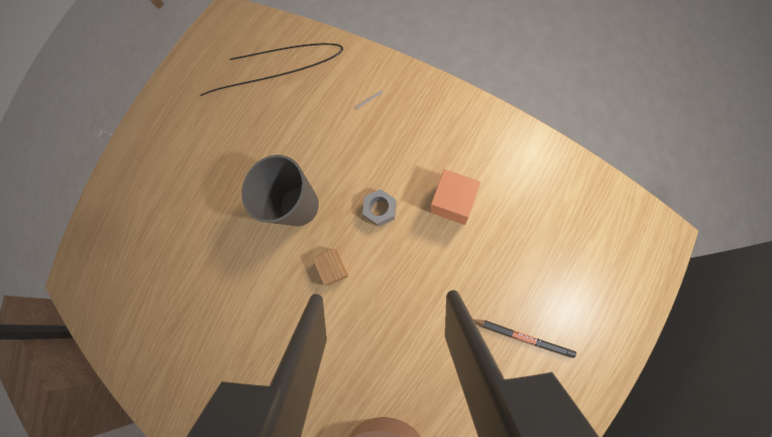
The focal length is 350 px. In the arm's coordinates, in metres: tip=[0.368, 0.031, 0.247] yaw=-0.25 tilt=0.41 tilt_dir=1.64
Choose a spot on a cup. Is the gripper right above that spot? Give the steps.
Cup: at (279, 192)
Spot straight below the gripper: (417, 299)
Offset right in the image: about -0.177 m
Offset up in the image: about 0.143 m
Image right, in the arm's axes = (cos(yaw), sin(yaw)) = (cos(-0.25), sin(-0.25)) = (0.969, -0.247)
Image up, in the arm's axes = (-sin(yaw), cos(yaw)) = (0.247, 0.969)
Move = offset right * image right + offset up * image up = -0.177 * (0.969, -0.247) + 0.143 * (0.247, 0.969) = (-0.136, 0.182) m
Goal = tip + move = (0.368, 0.031) + (-0.136, 0.182) = (0.232, 0.213) m
Distance to move = sqrt((-0.136)^2 + 0.182^2) = 0.227 m
Lined up (within 0.02 m)? 0.227 >= 0.02, so no
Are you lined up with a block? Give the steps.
Block: at (330, 267)
Spot straight below the gripper: (417, 299)
Offset right in the image: about -0.104 m
Offset up in the image: about 0.042 m
Image right, in the arm's axes = (cos(yaw), sin(yaw)) = (cos(-0.25), sin(-0.25)) = (0.969, -0.247)
Image up, in the arm's axes = (-sin(yaw), cos(yaw)) = (0.247, 0.969)
Move = offset right * image right + offset up * image up = -0.104 * (0.969, -0.247) + 0.042 * (0.247, 0.969) = (-0.090, 0.066) m
Goal = tip + move = (0.368, 0.031) + (-0.090, 0.066) = (0.278, 0.097) m
Distance to move = sqrt((-0.090)^2 + 0.066^2) = 0.112 m
Lined up (within 0.02 m)? 0.112 >= 0.02, so no
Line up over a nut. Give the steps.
Nut: at (374, 199)
Spot straight below the gripper: (417, 299)
Offset right in the image: about -0.049 m
Offset up in the image: about 0.126 m
Image right, in the arm's axes = (cos(yaw), sin(yaw)) = (cos(-0.25), sin(-0.25)) = (0.969, -0.247)
Image up, in the arm's axes = (-sin(yaw), cos(yaw)) = (0.247, 0.969)
Move = offset right * image right + offset up * image up = -0.049 * (0.969, -0.247) + 0.126 * (0.247, 0.969) = (-0.016, 0.134) m
Goal = tip + move = (0.368, 0.031) + (-0.016, 0.134) = (0.352, 0.165) m
Distance to move = sqrt((-0.016)^2 + 0.134^2) = 0.135 m
Lined up already (within 0.02 m)? 0.135 >= 0.02, so no
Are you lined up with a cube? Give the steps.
Cube: at (454, 197)
Spot straight below the gripper: (417, 299)
Offset right in the image: about 0.050 m
Offset up in the image: about 0.114 m
Image right, in the arm's axes = (cos(yaw), sin(yaw)) = (cos(-0.25), sin(-0.25)) = (0.969, -0.247)
Image up, in the arm's axes = (-sin(yaw), cos(yaw)) = (0.247, 0.969)
Move = offset right * image right + offset up * image up = 0.050 * (0.969, -0.247) + 0.114 * (0.247, 0.969) = (0.077, 0.098) m
Goal = tip + move = (0.368, 0.031) + (0.077, 0.098) = (0.445, 0.129) m
Distance to move = sqrt(0.077^2 + 0.098^2) = 0.125 m
Lined up (within 0.02 m)? 0.125 >= 0.02, so no
